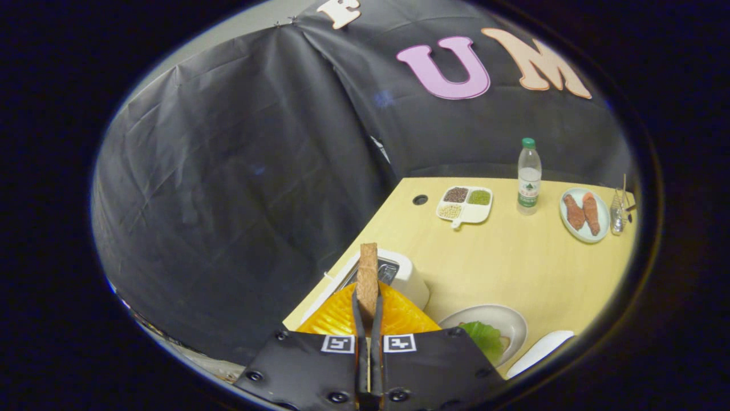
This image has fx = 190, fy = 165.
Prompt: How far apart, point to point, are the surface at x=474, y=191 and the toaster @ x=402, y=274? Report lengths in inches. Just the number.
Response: 16.9

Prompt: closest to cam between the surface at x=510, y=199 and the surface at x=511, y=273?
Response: surface at x=511, y=273

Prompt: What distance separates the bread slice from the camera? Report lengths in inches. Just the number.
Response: 4.8

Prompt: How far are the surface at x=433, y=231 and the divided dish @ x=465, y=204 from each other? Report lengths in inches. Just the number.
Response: 5.2

